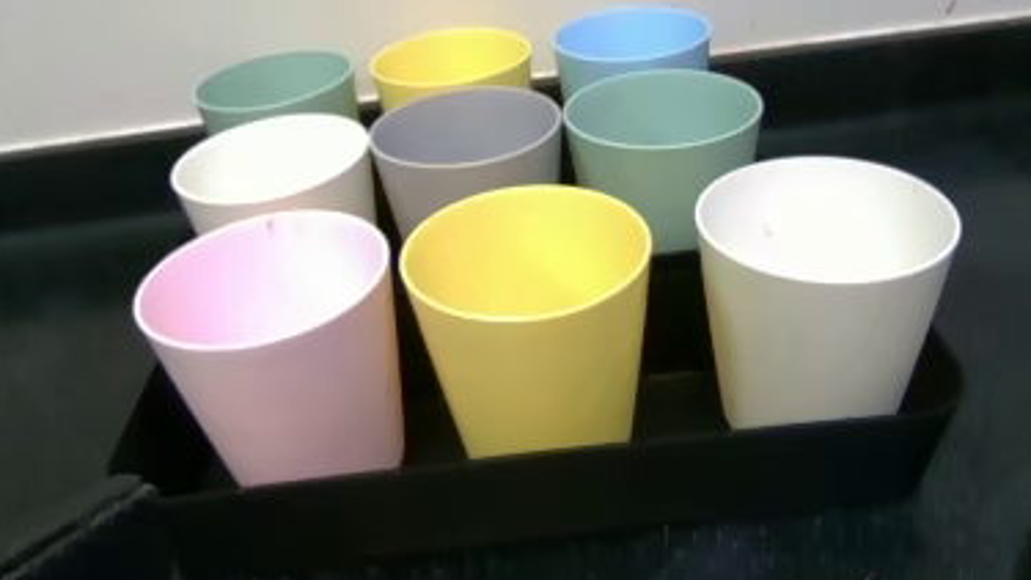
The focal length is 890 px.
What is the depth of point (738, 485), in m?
0.273
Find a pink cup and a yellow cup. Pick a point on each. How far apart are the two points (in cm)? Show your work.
Pink cup: pixel (270, 303), depth: about 29.3 cm
Yellow cup: pixel (526, 259), depth: about 29.4 cm
Gap in the image plane: about 8.5 cm
Depth gap = 29.4 - 29.3 = 0.1 cm
Total distance = sqrt(gap in the image plane^2 + depth gap^2) = sqrt(8.5^2 + 0.1^2) = 8.5 cm
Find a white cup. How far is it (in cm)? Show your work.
Location: (826, 232)
Opposite edges: (822, 157), (848, 417)
Apparent size = sqrt((848 - 822)^2 + (417 - 157)^2) = 261 px
Physical size: about 8.2 cm
Depth = focal length * physical size / apparent size = 890 * 8.2 / 261 = 28.0 cm
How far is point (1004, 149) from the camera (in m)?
0.475
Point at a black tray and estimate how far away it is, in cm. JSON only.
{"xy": [699, 468], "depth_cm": 26.8}
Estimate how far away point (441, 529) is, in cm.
27.2
